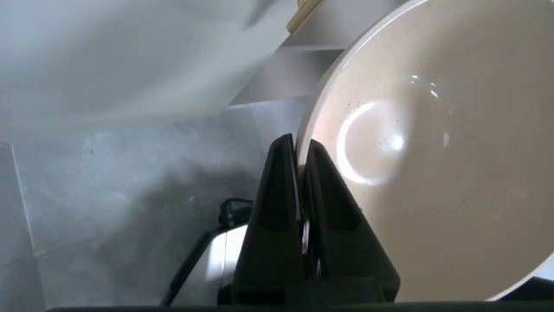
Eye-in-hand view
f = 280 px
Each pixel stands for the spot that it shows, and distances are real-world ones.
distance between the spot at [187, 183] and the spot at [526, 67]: 695 millimetres
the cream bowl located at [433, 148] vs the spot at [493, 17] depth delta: 38 millimetres
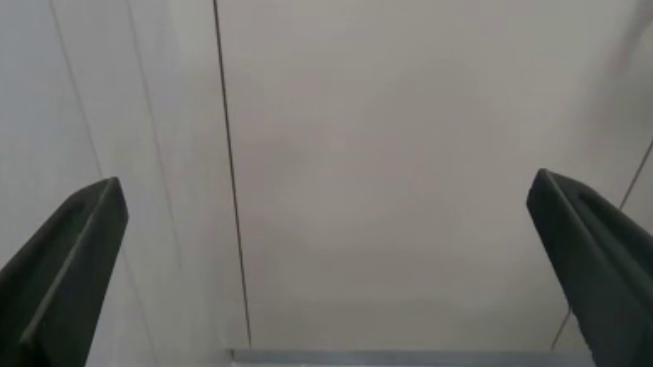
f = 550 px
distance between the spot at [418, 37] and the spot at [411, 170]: 131 millimetres
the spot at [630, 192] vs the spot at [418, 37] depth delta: 122 millimetres
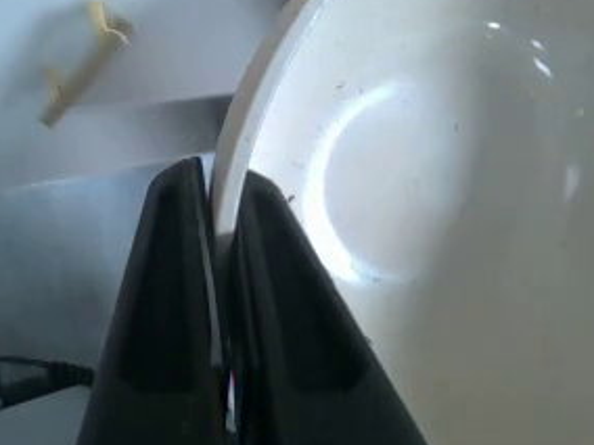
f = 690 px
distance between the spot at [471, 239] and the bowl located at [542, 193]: 19 millimetres
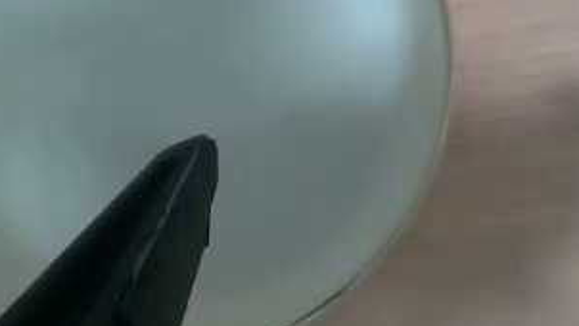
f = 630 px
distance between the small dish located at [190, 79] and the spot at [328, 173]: 59 millimetres
